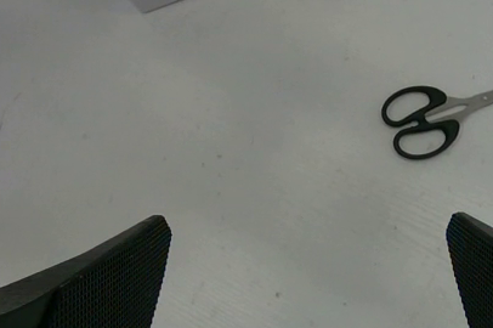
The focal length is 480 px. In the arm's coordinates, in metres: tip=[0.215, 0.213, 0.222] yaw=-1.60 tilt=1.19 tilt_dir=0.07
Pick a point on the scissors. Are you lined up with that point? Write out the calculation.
Scissors: pixel (441, 102)
Spot straight below the gripper: (376, 268)
Offset right in the image ≈ 0.054 m
Offset up in the image ≈ 0.124 m
Image right, in the arm's axes = (cos(yaw), sin(yaw)) = (cos(-1.60), sin(-1.60)) = (-0.029, -1.000)
Image up, in the arm's axes = (-sin(yaw), cos(yaw)) = (1.000, -0.029)
Move = offset right · image right + offset up · image up = 0.054 · (-0.029, -1.000) + 0.124 · (1.000, -0.029) = (0.122, -0.058) m
Target = tip + move = (0.215, 0.213) + (0.122, -0.058) = (0.337, 0.155) m
Distance to move = √(0.122² + (-0.058)²) = 0.135 m
Lined up (within 0.02 m)? 0.135 ≥ 0.02, so no
